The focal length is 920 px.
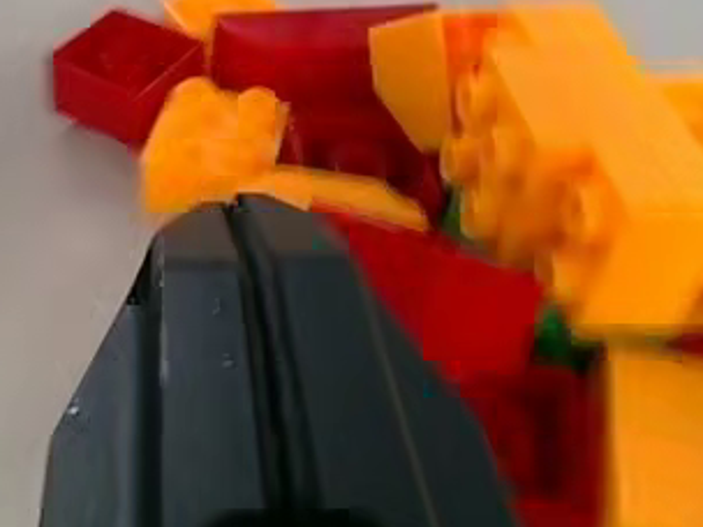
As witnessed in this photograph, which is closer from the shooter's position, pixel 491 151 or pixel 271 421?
pixel 271 421

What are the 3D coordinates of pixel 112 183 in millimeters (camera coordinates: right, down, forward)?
(-62, -21, 234)

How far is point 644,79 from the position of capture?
173 millimetres

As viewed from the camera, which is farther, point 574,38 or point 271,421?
point 574,38

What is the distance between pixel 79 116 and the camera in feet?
0.743

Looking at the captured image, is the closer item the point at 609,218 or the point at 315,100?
the point at 609,218

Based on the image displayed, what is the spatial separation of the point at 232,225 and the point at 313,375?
0.072ft

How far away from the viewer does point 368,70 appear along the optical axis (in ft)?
0.717

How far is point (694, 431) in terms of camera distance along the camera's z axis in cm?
15.7

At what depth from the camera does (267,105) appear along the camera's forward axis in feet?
0.692

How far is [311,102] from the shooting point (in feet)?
0.722

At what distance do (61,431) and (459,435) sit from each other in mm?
29

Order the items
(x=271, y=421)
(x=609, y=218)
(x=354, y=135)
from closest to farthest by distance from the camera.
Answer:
(x=271, y=421)
(x=609, y=218)
(x=354, y=135)

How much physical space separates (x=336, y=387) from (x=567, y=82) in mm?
119

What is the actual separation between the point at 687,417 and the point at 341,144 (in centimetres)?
9.1

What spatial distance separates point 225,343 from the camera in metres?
0.068

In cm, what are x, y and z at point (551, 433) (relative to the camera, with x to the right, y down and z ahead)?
(3.3, 2.9, 16.8)

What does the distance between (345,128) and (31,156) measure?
0.285ft

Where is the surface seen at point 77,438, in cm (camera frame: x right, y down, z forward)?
(-2.0, 1.3, 6.5)

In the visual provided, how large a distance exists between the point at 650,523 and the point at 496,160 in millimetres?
62

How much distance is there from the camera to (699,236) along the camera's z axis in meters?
0.152

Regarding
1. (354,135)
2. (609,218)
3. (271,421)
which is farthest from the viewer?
(354,135)

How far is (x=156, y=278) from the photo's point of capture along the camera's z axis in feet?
0.247
